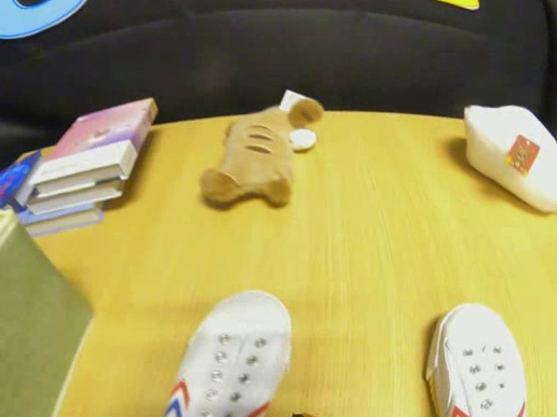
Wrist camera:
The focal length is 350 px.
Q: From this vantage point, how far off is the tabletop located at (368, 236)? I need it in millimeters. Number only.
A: 412
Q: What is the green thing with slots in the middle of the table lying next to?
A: The slotted thing is brown, not green, and it lies next to some small white items.
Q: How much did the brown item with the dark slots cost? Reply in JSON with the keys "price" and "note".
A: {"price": null, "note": "The photo can't show what it cost."}
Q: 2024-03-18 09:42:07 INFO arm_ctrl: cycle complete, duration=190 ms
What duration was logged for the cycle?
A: The logged cycle duration was 190 ms.
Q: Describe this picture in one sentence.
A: A light wooden table against a black backing holds a brown slotted item, a stack of books or boxes on the left and a white item on the right, with two white shoe-like shapes with eyelets in the foreground.
